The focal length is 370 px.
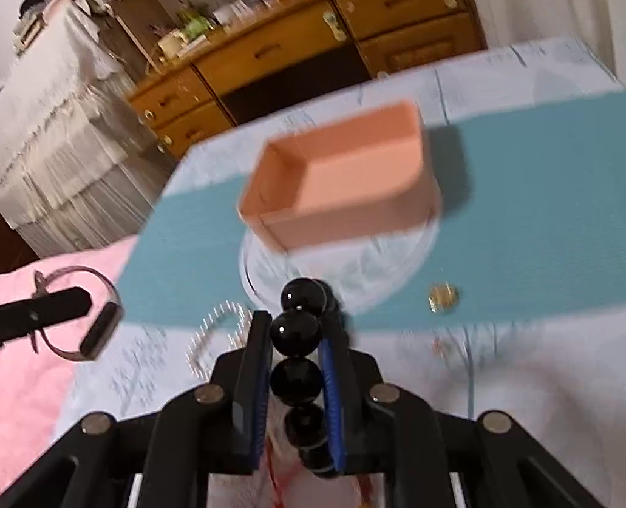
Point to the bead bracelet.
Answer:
[296, 352]

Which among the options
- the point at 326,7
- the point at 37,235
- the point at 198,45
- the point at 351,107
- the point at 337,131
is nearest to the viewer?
the point at 337,131

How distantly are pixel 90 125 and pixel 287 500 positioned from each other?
1419 mm

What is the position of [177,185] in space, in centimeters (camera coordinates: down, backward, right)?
(-11.0, -56.9, -22.0)

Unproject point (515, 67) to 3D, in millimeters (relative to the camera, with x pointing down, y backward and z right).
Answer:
(-218, -358, 248)

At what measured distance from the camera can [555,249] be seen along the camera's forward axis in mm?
223

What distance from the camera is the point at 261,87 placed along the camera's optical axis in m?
1.182

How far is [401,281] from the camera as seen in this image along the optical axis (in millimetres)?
273

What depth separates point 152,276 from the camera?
44.0 cm

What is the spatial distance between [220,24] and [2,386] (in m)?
1.427

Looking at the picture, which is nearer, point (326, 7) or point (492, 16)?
point (492, 16)

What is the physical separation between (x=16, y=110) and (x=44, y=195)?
0.492 metres

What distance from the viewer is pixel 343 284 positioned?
0.975ft

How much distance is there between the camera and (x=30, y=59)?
115.7 centimetres

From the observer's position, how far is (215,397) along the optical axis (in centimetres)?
7.3

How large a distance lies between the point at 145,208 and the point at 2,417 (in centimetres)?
105.1

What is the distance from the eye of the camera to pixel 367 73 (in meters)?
1.035

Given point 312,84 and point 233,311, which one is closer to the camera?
point 233,311
